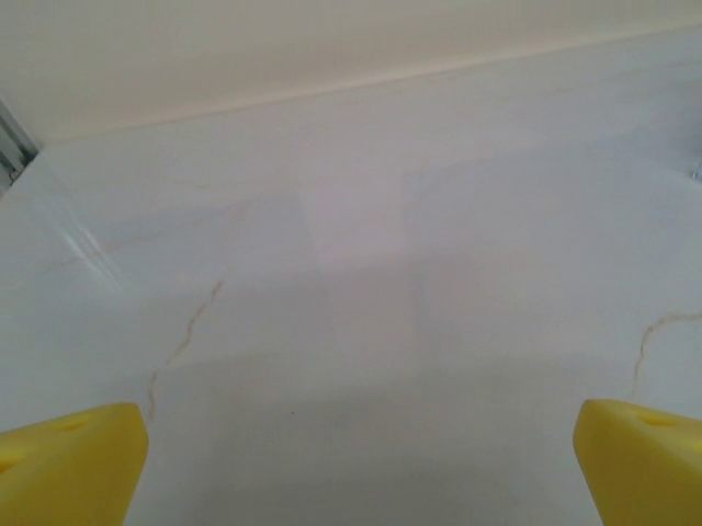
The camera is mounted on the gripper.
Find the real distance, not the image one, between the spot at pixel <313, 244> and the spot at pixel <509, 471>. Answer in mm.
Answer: approx 156 mm
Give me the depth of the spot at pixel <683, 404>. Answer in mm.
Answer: 161 mm or so.
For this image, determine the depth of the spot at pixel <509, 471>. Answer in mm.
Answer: Roughly 154 mm from the viewpoint.
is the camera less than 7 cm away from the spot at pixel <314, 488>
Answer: No
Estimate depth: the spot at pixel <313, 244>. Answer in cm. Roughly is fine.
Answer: The camera is 26 cm from the spot at pixel <313, 244>.
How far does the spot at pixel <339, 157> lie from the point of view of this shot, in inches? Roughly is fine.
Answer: Its depth is about 13 in.
